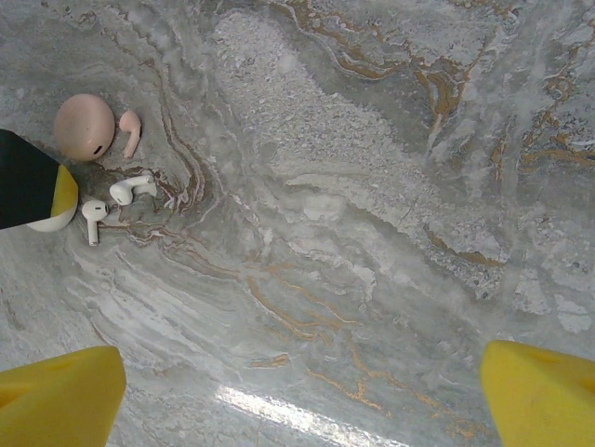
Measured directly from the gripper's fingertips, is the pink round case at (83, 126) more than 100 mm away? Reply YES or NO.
YES
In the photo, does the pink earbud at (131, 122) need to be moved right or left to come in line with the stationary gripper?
right
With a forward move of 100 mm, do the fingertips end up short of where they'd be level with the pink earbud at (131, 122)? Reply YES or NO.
YES
